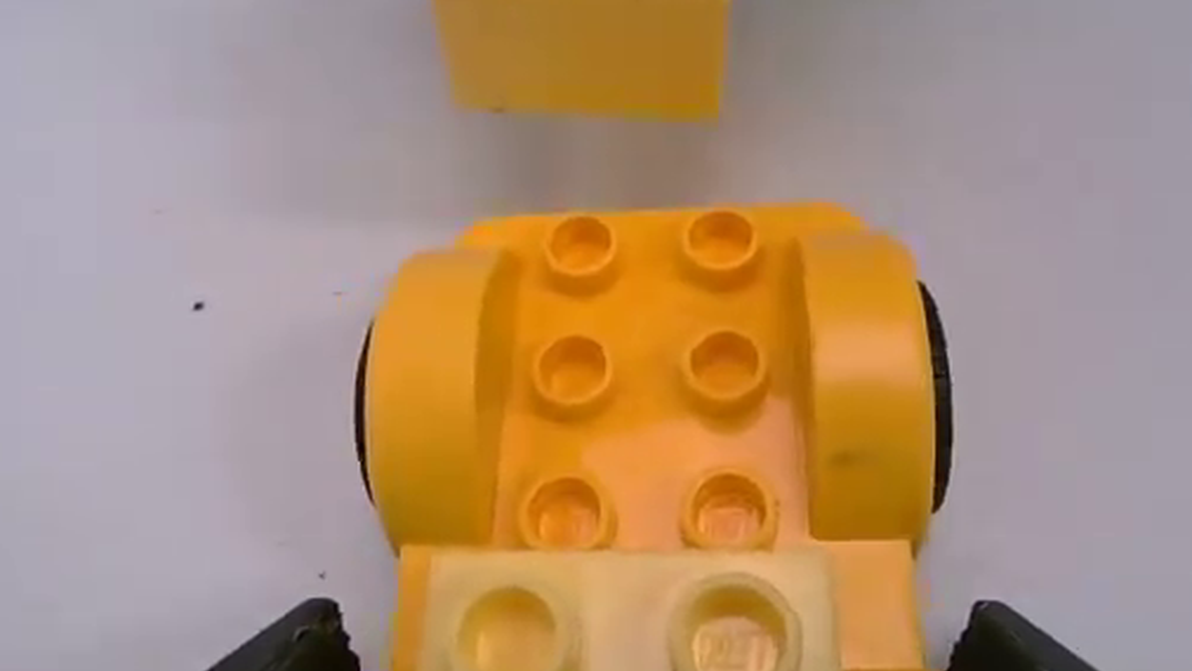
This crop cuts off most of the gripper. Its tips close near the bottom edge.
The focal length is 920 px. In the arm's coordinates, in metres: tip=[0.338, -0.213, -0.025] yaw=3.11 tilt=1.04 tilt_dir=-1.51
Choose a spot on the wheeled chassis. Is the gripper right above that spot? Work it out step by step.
Wheeled chassis: at (651, 311)
Going straight down, the gripper lands at: (649, 653)
Offset right in the image ~ 0.002 m
Offset up in the image ~ 0.034 m
Image right, in the arm's axes = (cos(yaw), sin(yaw)) = (cos(3.11), sin(3.11)) = (-1.000, 0.032)
Image up, in the arm's axes = (-sin(yaw), cos(yaw)) = (-0.032, -1.000)
Move = offset right * image right + offset up * image up = 0.002 * (-1.000, 0.032) + 0.034 * (-0.032, -1.000) = (-0.003, -0.034) m
Target = tip + move = (0.338, -0.213) + (-0.003, -0.034) = (0.335, -0.247) m
Distance to move = sqrt((-0.003)**2 + (-0.034)**2) = 0.034 m
Lined up (within 0.02 m)? 0.034 >= 0.02, so no
